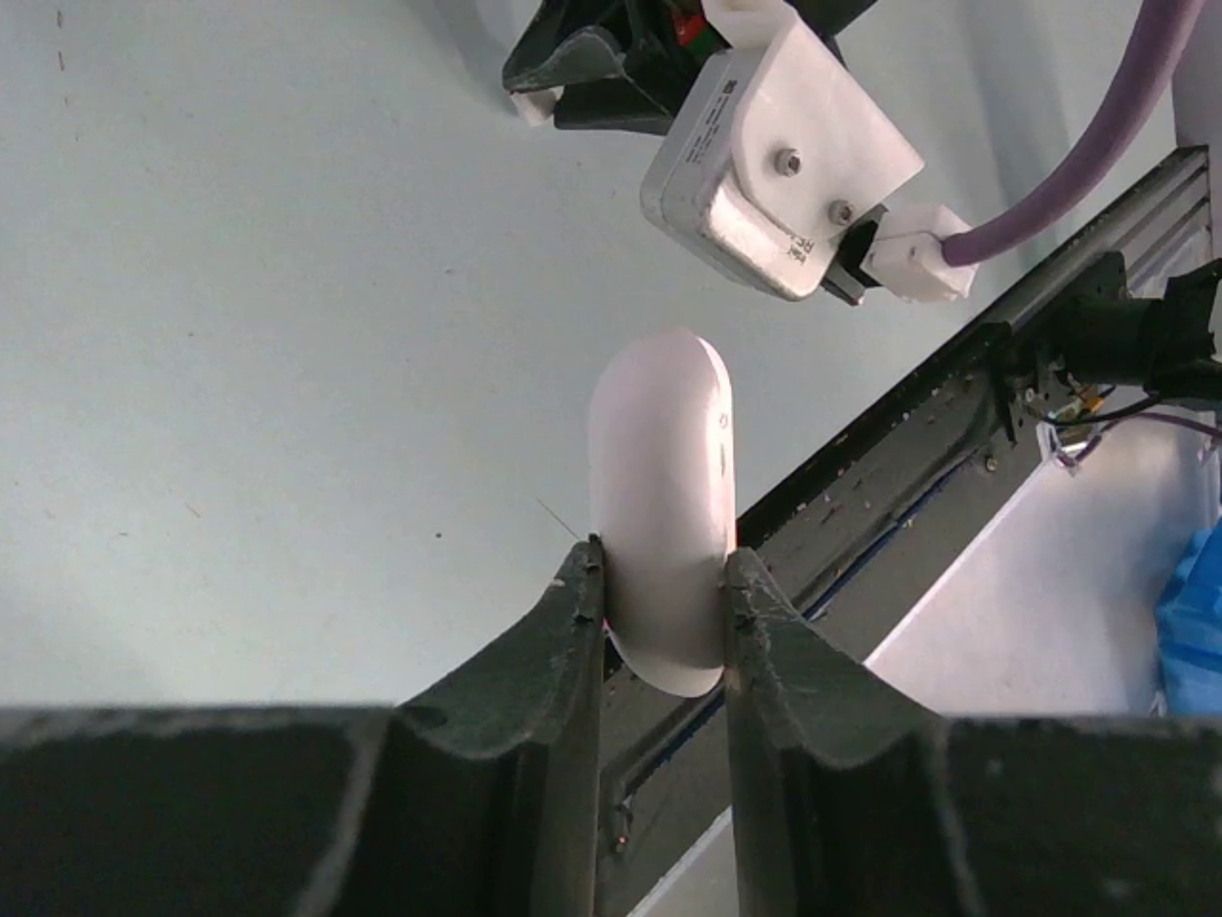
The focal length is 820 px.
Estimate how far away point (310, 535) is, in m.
0.287
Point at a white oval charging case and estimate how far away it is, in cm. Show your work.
Position in the image: (661, 400)
Edge pixels: (656, 337), (669, 692)
Span in the image = √((669 − 656)² + (692 − 337)²) = 355 px
Physical span ≈ 6.1 cm
Distance from the camera = focal length × physical span ÷ span in the image = 820 × 6.1 ÷ 355 = 14.1 cm
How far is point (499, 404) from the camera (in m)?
0.328
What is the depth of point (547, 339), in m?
0.339
